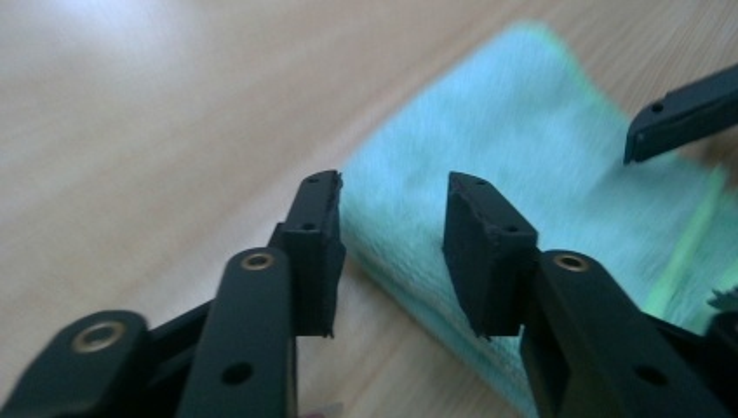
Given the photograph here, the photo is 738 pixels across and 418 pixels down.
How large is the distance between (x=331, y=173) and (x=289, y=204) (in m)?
0.043

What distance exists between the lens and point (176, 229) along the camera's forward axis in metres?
0.130

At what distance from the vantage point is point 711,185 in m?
0.153

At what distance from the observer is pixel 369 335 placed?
0.400ft

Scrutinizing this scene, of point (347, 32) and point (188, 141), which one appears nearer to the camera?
point (188, 141)

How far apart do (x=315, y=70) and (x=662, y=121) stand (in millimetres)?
132

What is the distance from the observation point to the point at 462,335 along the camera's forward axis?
106 mm

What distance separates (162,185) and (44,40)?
91 millimetres

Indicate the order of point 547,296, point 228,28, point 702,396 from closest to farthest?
point 702,396 → point 547,296 → point 228,28

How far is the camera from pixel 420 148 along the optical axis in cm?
13.1

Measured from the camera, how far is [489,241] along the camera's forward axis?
0.076 meters

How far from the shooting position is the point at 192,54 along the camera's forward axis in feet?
0.540

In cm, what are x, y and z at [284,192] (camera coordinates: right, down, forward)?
(-3.1, -0.6, 14.0)

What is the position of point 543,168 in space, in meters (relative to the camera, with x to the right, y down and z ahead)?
(0.068, -0.015, 0.144)

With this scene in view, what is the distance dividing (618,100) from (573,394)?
17.5 centimetres

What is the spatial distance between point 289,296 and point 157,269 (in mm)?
80

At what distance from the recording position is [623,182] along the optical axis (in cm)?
14.6

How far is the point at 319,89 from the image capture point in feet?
0.538

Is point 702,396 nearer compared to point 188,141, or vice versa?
point 702,396

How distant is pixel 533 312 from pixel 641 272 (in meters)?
0.077

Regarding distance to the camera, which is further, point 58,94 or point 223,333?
point 58,94

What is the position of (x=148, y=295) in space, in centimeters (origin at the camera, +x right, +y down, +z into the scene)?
(-7.0, 2.8, 12.0)

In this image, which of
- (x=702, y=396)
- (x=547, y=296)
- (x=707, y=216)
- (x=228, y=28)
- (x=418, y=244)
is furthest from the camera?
(x=228, y=28)
